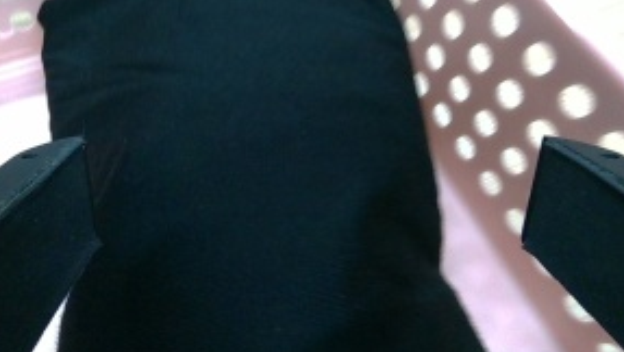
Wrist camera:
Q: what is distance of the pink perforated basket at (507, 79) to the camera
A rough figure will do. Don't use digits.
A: one hundred forty-three millimetres
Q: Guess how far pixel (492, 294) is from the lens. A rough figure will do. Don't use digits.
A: one hundred seventy millimetres
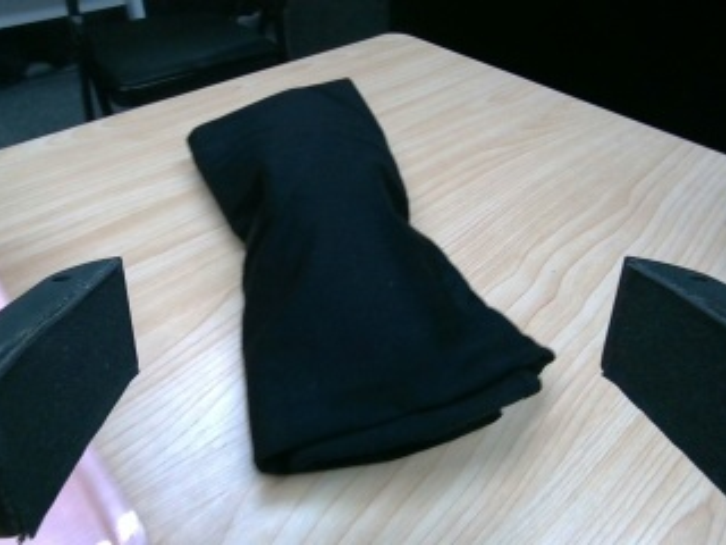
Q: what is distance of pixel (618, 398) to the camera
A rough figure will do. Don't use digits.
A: two hundred fifty-four millimetres
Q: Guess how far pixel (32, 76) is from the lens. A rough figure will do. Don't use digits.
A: one thousand eight hundred forty millimetres
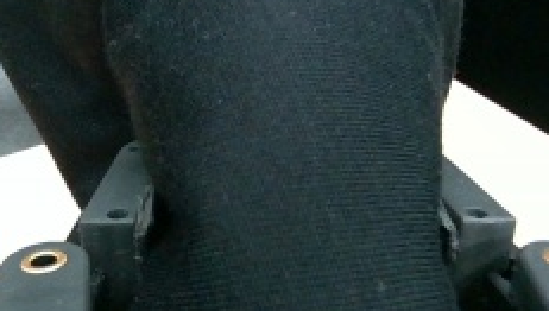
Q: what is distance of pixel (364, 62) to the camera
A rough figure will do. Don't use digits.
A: eighty millimetres
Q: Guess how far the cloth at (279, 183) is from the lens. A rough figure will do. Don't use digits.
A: seventy-two millimetres
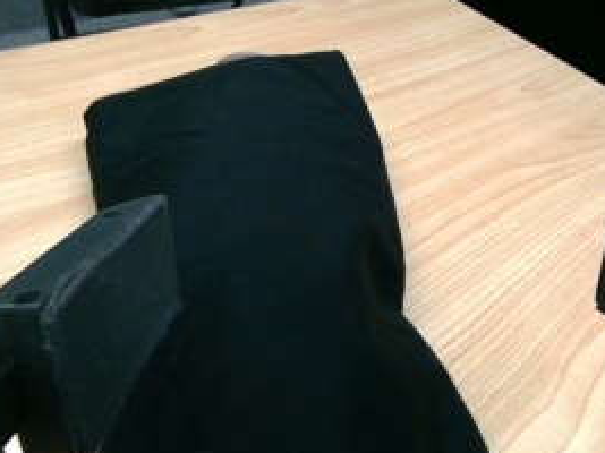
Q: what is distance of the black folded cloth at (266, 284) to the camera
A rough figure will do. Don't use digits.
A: one hundred forty-three millimetres
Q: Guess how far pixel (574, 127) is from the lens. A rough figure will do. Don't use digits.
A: three hundred thirty millimetres
